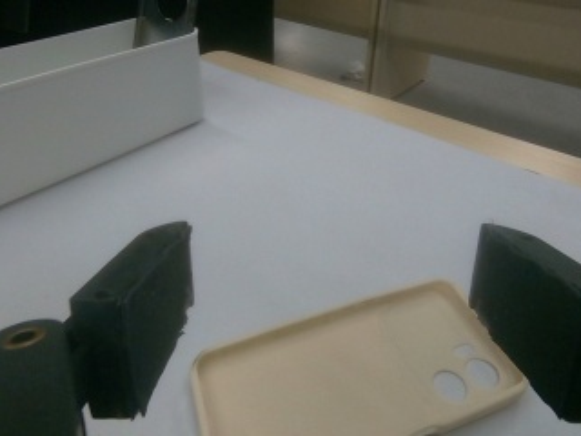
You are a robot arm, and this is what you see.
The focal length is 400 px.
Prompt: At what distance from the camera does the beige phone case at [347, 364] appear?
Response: 22.2 cm

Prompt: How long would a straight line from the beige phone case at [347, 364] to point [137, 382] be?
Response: 17.4 cm

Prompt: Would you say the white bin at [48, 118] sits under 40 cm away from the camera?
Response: yes

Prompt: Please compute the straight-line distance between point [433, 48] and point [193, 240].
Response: 164.3 cm

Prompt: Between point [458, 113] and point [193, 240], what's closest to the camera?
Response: point [193, 240]

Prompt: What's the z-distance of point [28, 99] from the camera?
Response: 30.6 cm

